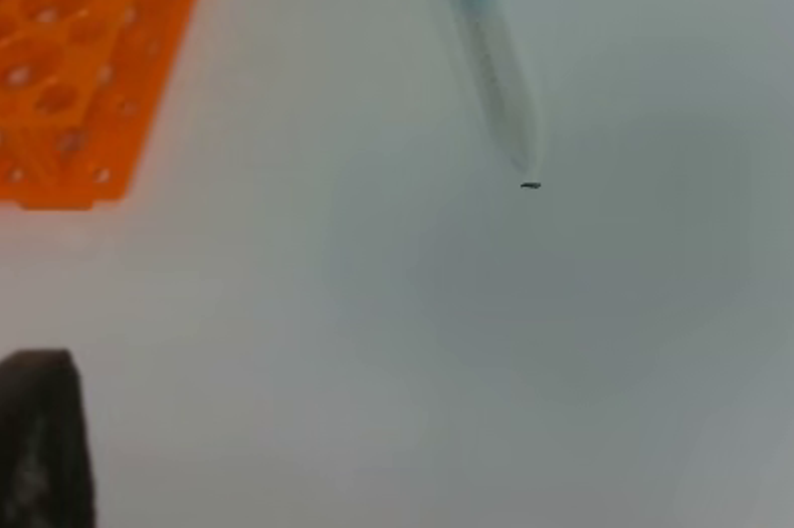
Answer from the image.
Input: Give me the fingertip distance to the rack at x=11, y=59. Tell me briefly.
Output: The rack sits 38.6 centimetres from the gripper's fingertips.
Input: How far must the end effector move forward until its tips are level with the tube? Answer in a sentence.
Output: Counting only the direction the gripper points, the tube is ahead of the jaw tips by 37.9 centimetres.
